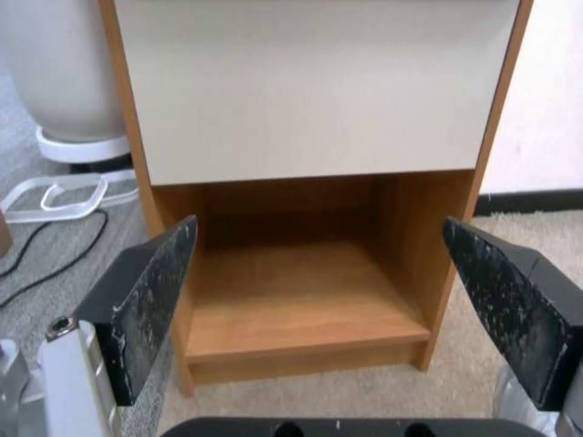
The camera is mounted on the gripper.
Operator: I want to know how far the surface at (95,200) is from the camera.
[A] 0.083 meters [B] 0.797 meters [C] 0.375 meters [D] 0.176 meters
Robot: [B] 0.797 meters
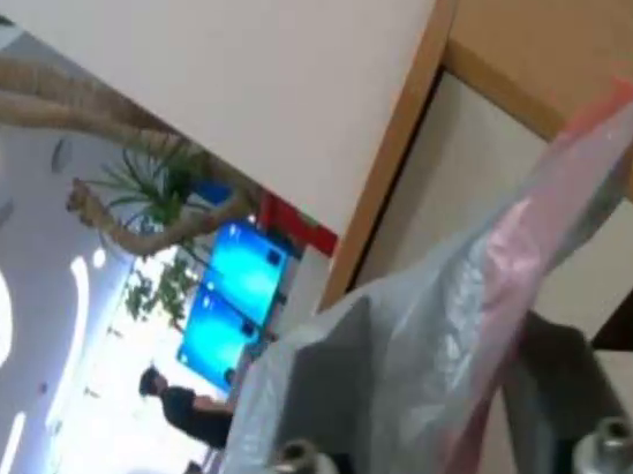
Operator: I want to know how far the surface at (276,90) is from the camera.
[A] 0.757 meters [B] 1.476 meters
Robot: [A] 0.757 meters
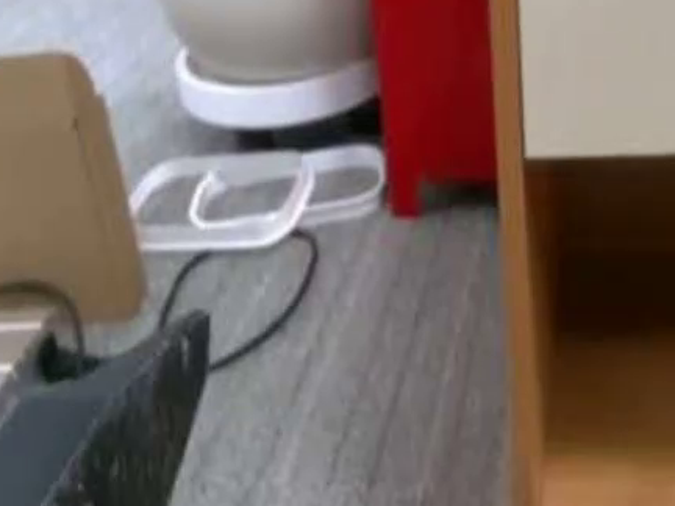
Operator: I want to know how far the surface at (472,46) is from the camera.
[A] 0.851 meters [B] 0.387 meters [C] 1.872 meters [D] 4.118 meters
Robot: [A] 0.851 meters
